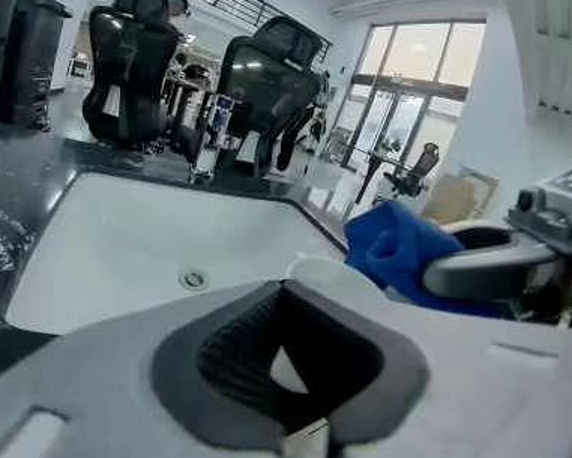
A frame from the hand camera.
**the depth at point x=445, y=180, in m?**
3.55 meters.

**the depth at point x=473, y=158, in m?**
3.20 meters.

**the depth at point x=488, y=174, in m?**
3.05 meters.

